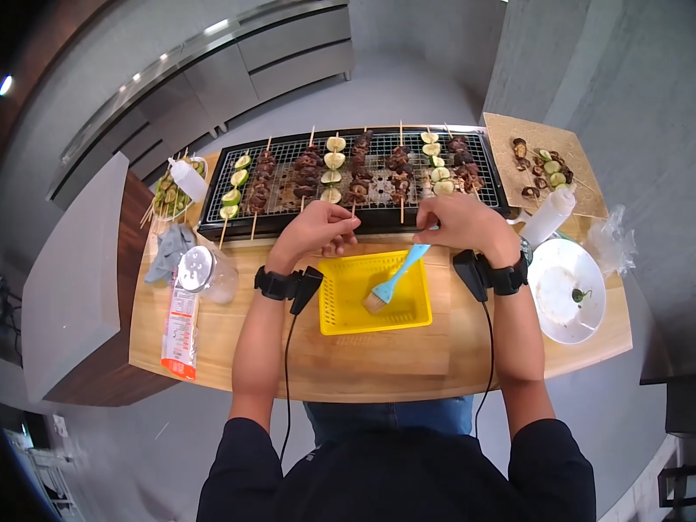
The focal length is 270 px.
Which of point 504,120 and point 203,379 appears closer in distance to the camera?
point 203,379

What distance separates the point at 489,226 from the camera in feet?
0.846

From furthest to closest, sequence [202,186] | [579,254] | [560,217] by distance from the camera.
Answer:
[202,186] → [579,254] → [560,217]

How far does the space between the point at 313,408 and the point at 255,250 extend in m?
0.385

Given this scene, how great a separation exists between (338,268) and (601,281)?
1.721 feet

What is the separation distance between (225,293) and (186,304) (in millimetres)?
99

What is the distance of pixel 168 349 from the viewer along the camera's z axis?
18.08 inches

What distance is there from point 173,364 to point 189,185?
37.4 centimetres

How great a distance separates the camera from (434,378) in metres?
0.387

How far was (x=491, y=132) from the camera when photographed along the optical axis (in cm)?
50.8

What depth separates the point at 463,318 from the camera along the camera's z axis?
404 millimetres

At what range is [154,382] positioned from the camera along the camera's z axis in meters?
0.970

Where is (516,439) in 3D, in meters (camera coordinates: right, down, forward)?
(0.200, 0.224, 0.227)

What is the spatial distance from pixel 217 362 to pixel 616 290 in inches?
32.99

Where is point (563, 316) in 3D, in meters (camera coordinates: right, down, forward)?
(0.402, 0.108, 0.377)

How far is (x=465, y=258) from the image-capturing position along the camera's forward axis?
307 millimetres

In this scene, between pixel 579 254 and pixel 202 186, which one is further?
pixel 202 186

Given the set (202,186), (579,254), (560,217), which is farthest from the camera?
(202,186)

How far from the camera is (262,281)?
0.340 metres

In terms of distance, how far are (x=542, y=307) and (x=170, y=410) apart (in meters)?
1.635

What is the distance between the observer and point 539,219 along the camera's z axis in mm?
357

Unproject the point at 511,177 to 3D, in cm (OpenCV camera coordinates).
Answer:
(33.8, -17.7, 46.7)

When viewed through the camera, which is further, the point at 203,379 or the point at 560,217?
the point at 203,379
